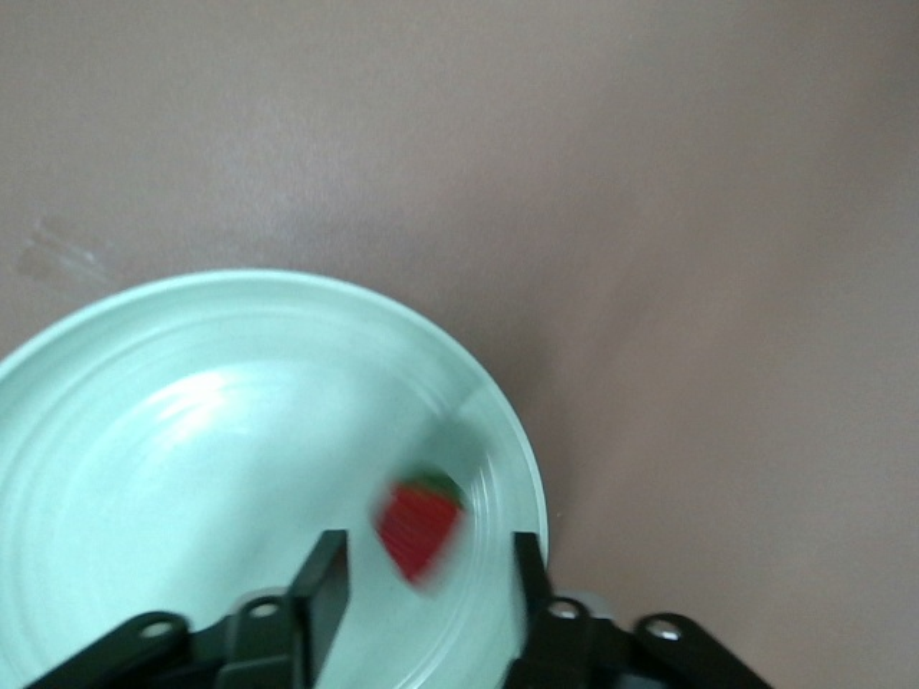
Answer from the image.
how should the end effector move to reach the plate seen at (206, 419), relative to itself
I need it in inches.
3.1 inches left / 1.4 inches up / 1.2 inches forward
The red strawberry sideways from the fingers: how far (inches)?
0.2 inches left
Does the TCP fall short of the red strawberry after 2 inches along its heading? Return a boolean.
false
